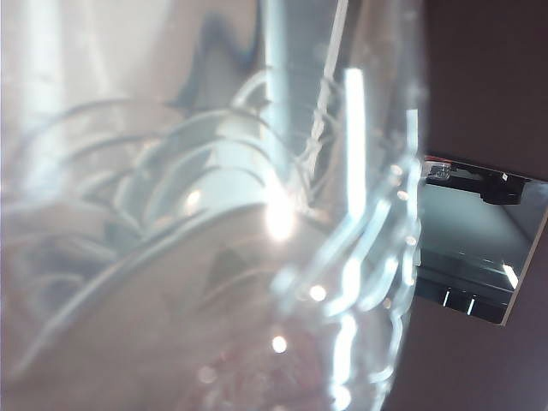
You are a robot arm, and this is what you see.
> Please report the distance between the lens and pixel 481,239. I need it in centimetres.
around 52.5 centimetres
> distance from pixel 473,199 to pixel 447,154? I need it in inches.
around 2.7 inches
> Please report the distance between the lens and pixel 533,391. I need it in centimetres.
around 51.4 centimetres
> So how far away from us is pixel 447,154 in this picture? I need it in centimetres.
around 52.1 centimetres
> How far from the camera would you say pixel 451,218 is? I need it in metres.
around 0.540 metres
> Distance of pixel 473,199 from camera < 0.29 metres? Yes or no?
no
